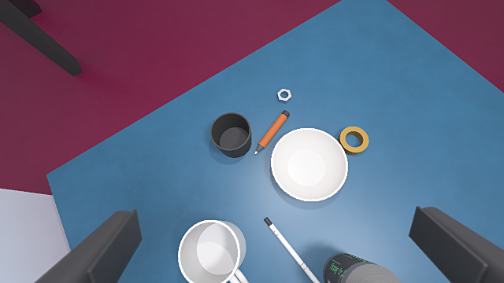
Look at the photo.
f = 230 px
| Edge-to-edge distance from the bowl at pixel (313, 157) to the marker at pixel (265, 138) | 0.028 meters |
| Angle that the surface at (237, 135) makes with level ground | 0° |
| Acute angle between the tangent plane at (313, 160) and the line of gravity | 90° |
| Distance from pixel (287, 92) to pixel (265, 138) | 0.111 meters |
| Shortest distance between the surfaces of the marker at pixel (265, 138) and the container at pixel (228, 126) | 0.012 meters |
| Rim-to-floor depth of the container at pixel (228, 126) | 0.056 meters |
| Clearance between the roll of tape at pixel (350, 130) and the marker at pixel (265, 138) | 0.102 meters |
